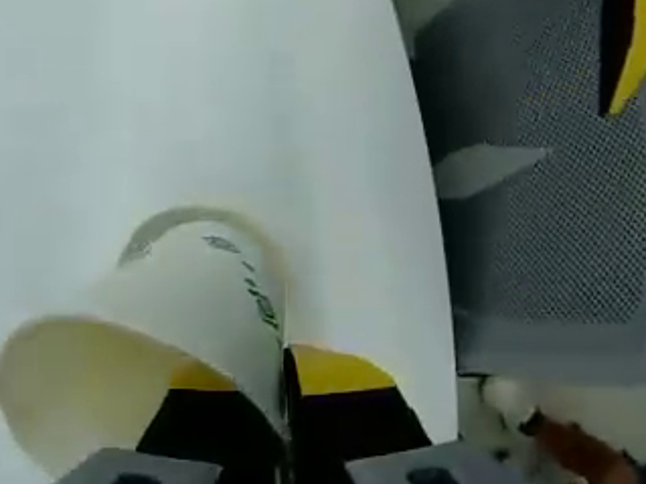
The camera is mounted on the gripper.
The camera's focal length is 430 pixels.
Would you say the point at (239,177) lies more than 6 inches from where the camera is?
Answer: Yes.
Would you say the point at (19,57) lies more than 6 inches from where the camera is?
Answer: Yes.
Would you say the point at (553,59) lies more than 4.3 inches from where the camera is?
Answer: Yes.
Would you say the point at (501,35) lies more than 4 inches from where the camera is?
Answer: Yes.
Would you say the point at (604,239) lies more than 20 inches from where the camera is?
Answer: No.
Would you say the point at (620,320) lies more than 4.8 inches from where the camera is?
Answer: Yes.
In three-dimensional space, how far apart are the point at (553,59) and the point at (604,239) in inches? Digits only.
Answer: 4.8
